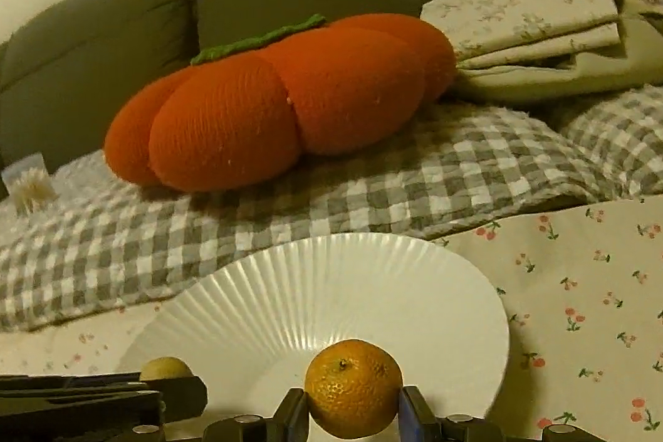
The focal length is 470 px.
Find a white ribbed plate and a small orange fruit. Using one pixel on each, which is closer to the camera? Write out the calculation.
White ribbed plate: pixel (251, 323), depth ≈ 28.6 cm
Small orange fruit: pixel (352, 380), depth ≈ 13.4 cm
Compare the depths: 13.4 < 28.6
Answer: small orange fruit
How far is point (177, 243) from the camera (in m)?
0.367
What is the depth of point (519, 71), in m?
0.450
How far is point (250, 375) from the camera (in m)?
0.264
